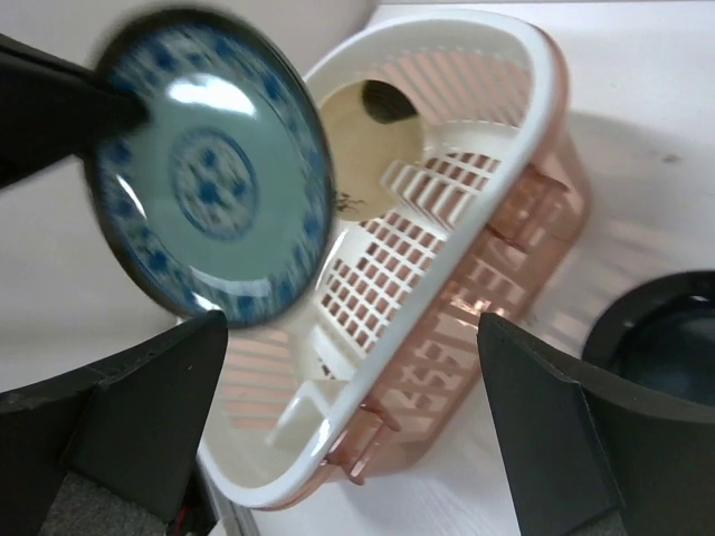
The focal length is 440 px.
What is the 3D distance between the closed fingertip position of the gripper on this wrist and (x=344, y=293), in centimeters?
38.8

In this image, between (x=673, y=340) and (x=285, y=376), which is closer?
(x=673, y=340)

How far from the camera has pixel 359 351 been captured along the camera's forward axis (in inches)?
19.08

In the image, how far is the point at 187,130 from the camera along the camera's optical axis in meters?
0.215

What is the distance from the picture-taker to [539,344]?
10.9cm

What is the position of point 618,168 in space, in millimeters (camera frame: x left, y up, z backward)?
(-218, 84, -378)

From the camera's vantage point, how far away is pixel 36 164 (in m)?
0.216

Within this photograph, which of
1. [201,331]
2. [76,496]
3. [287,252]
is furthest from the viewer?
[287,252]

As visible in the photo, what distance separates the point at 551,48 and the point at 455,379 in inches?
9.72

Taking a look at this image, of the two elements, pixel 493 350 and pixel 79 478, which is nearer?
pixel 79 478

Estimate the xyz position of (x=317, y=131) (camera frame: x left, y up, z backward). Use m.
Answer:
(0.020, 0.054, -0.176)

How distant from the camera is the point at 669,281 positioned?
307mm

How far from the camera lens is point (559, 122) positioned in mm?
254

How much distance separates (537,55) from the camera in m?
0.264

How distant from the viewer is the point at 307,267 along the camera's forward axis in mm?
199

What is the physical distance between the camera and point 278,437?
1.259 ft

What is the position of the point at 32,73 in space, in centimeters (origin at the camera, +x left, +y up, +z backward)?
(15.4, 8.9, -20.0)

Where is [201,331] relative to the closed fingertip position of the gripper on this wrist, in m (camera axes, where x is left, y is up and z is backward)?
(0.042, 0.000, 0.023)

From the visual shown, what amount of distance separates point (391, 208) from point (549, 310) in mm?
221

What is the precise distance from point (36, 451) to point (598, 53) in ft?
1.702

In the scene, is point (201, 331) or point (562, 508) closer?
point (562, 508)

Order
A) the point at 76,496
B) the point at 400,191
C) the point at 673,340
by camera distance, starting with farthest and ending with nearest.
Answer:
the point at 400,191, the point at 673,340, the point at 76,496

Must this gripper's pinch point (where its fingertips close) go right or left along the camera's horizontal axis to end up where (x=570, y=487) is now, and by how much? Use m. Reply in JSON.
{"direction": "right", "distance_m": 0.044}

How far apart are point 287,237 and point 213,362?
0.083m

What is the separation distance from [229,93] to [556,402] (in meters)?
0.183

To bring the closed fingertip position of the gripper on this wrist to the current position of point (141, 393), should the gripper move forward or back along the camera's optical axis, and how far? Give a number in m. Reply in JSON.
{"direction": "back", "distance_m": 0.055}

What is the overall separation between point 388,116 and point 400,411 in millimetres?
308
